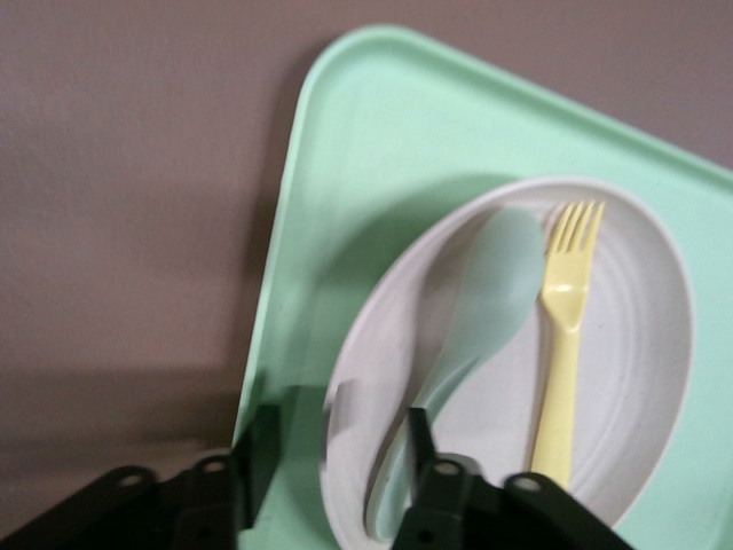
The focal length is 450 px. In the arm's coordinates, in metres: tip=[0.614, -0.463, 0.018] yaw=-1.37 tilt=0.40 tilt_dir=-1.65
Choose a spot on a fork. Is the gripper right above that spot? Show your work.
Fork: pixel (558, 355)
Going straight down, the gripper lands at: (340, 445)
Offset right in the image ≈ 0.112 m
Offset up in the image ≈ 0.014 m
Image right, in the arm's axes = (cos(yaw), sin(yaw)) = (cos(-1.37), sin(-1.37)) = (0.199, -0.980)
Image up, in the arm's axes = (-sin(yaw), cos(yaw)) = (0.980, 0.199)
Move = offset right × image right + offset up × image up = 0.112 × (0.199, -0.980) + 0.014 × (0.980, 0.199) = (0.036, -0.107) m
Target = tip + move = (0.614, -0.463) + (0.036, -0.107) = (0.650, -0.570) m
Length of the move = √(0.036² + (-0.107)²) = 0.113 m
Lined up (within 0.02 m)? 0.113 ≥ 0.02, so no
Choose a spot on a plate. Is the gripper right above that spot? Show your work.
Plate: pixel (643, 344)
Going straight down, the gripper lands at: (340, 445)
Offset right in the image ≈ 0.168 m
Offset up in the image ≈ 0.012 m
Image right, in the arm's axes = (cos(yaw), sin(yaw)) = (cos(-1.37), sin(-1.37)) = (0.199, -0.980)
Image up, in the arm's axes = (-sin(yaw), cos(yaw)) = (0.980, 0.199)
Move = offset right × image right + offset up × image up = 0.168 × (0.199, -0.980) + 0.012 × (0.980, 0.199) = (0.045, -0.162) m
Target = tip + move = (0.614, -0.463) + (0.045, -0.162) = (0.659, -0.625) m
Length of the move = √(0.045² + (-0.162)²) = 0.168 m
Lined up (within 0.02 m)? 0.168 ≥ 0.02, so no
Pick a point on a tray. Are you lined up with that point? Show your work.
Tray: pixel (377, 126)
Going straight down, the gripper lands at: (340, 445)
Offset right in the image ≈ 0.022 m
Offset up in the image ≈ 0.116 m
Image right, in the arm's axes = (cos(yaw), sin(yaw)) = (cos(-1.37), sin(-1.37)) = (0.199, -0.980)
Image up, in the arm's axes = (-sin(yaw), cos(yaw)) = (0.980, 0.199)
Move = offset right × image right + offset up × image up = 0.022 × (0.199, -0.980) + 0.116 × (0.980, 0.199) = (0.118, 0.002) m
Target = tip + move = (0.614, -0.463) + (0.118, 0.002) = (0.732, -0.461) m
Length of the move = √(0.118² + 0.002²) = 0.118 m
Lined up (within 0.02 m)? 0.118 ≥ 0.02, so no
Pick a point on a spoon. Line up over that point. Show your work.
Spoon: pixel (493, 285)
Going straight down, the gripper lands at: (340, 445)
Offset right in the image ≈ 0.057 m
Offset up in the image ≈ 0.057 m
Image right, in the arm's axes = (cos(yaw), sin(yaw)) = (cos(-1.37), sin(-1.37)) = (0.199, -0.980)
Image up, in the arm's axes = (-sin(yaw), cos(yaw)) = (0.980, 0.199)
Move = offset right × image right + offset up × image up = 0.057 × (0.199, -0.980) + 0.057 × (0.980, 0.199) = (0.067, -0.045) m
Target = tip + move = (0.614, -0.463) + (0.067, -0.045) = (0.681, -0.508) m
Length of the move = √(0.067² + (-0.045)²) = 0.081 m
Lined up to begin with (within 0.02 m)? 0.081 ≥ 0.02, so no
